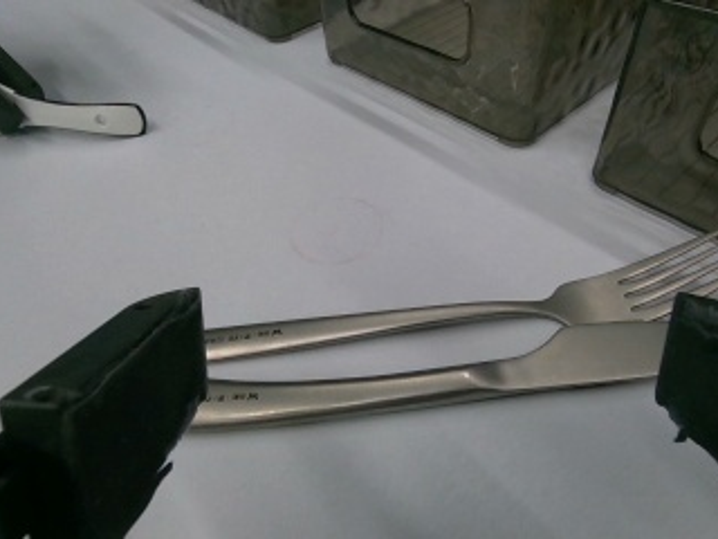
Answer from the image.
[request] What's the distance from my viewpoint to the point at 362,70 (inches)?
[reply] approx. 11.1 in
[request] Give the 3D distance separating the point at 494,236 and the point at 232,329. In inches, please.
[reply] approx. 4.2 in
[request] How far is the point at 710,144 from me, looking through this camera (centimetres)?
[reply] approx. 21.2 cm
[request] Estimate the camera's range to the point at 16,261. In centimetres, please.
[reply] approx. 21.6 cm
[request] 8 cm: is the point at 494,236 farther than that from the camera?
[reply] yes
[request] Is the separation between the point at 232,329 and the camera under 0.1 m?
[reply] no
